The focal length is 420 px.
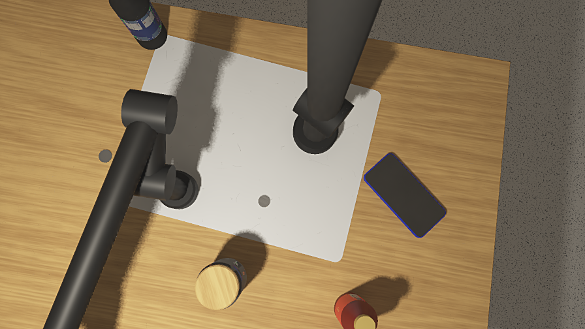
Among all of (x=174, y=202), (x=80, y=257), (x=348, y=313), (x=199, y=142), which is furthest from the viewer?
(x=199, y=142)

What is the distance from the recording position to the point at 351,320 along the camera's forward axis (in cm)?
64.5

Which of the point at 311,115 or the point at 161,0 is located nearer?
the point at 311,115

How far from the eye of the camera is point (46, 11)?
83.3 cm

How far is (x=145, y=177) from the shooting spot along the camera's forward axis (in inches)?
22.93

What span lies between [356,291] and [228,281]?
10.00 inches

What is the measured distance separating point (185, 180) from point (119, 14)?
0.297 meters

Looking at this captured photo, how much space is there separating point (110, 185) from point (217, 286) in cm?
22.3

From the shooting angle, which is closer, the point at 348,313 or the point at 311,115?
the point at 311,115

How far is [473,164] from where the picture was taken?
81.1cm

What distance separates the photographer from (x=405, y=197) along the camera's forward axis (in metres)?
0.789

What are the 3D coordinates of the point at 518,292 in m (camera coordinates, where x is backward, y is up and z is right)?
(-1.577, -0.479, 0.845)

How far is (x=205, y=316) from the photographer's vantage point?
2.476 ft

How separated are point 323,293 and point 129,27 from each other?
0.586 metres

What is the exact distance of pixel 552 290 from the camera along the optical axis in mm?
1582

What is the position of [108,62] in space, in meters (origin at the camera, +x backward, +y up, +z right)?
(-0.821, 0.197, -0.357)

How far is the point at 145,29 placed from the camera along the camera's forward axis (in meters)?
0.748
